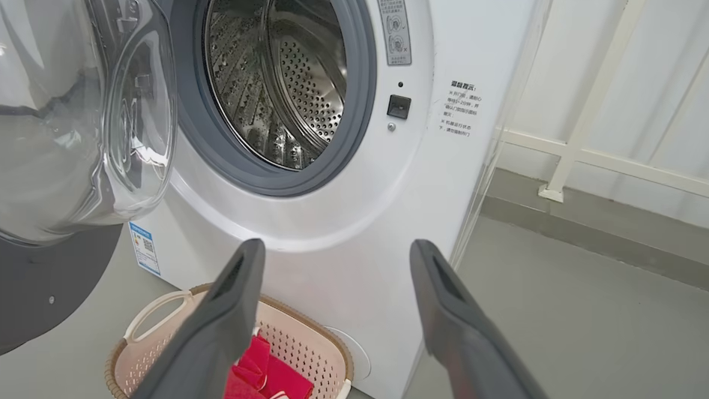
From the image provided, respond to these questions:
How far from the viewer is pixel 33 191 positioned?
0.256 meters

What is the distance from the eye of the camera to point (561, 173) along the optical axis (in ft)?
3.601

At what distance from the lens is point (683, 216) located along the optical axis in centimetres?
114.2

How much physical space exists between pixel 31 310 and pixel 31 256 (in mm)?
48

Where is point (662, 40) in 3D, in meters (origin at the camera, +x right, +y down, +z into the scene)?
(0.781, -0.402, 0.961)

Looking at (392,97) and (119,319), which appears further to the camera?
(119,319)

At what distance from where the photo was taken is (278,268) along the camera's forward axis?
1.757 ft

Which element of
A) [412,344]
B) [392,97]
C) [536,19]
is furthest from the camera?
[412,344]

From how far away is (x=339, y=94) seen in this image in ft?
2.470

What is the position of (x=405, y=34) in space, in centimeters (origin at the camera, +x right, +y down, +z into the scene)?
(4.7, -15.6, 34.9)

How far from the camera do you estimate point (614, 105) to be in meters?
1.061

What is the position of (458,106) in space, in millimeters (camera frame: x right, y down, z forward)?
(92, -84, 339)

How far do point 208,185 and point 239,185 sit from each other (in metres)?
0.064

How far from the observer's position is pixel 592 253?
108.8 cm

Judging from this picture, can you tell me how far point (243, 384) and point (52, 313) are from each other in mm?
224

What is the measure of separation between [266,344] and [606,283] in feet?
2.911

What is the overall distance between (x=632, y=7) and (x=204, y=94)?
0.979 meters

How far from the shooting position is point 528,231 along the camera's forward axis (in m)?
1.115

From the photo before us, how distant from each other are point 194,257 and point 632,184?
1240 mm

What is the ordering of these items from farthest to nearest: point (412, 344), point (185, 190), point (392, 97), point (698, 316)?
point (698, 316) > point (185, 190) > point (412, 344) > point (392, 97)

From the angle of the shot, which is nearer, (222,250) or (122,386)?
(122,386)

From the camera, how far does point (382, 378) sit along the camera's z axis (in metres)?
0.536

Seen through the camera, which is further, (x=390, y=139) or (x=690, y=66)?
(x=690, y=66)
